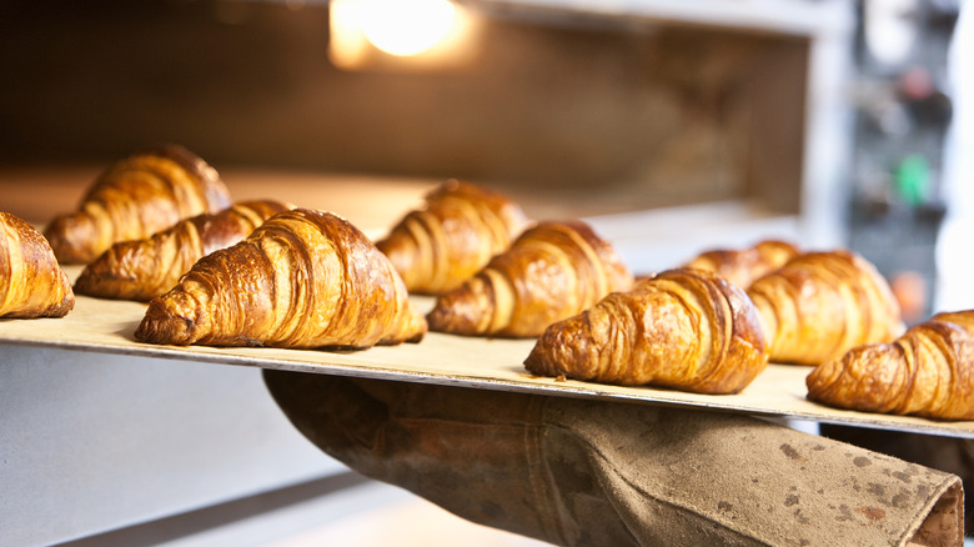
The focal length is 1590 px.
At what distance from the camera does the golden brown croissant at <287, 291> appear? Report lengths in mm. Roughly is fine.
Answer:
~760 mm
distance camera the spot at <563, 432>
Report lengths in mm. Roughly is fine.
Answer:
~787 mm
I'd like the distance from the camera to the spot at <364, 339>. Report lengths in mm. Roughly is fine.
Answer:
~791 mm
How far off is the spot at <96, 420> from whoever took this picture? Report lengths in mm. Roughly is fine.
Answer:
~923 mm
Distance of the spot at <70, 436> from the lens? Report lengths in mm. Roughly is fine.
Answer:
~906 mm
